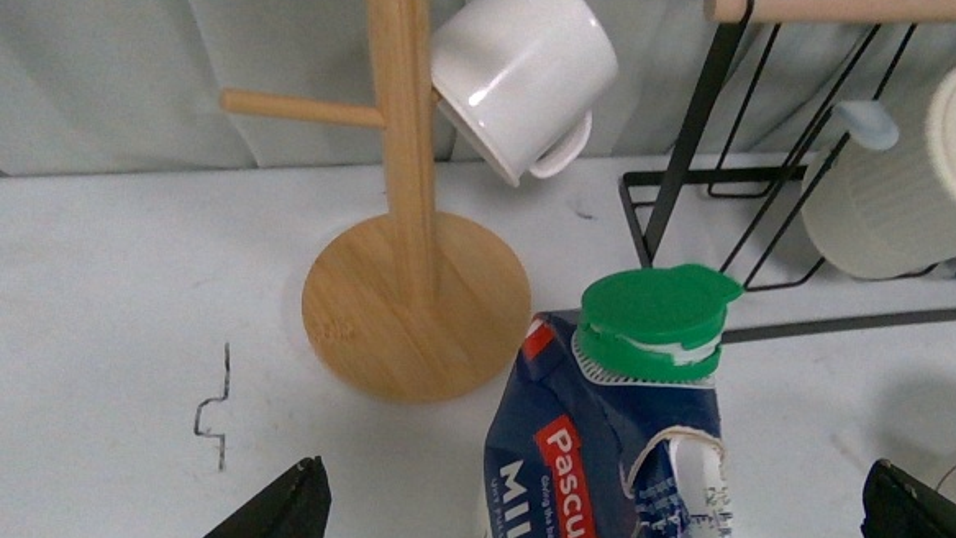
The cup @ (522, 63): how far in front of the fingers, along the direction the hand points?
7.8 in
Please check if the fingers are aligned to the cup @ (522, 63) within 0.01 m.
no
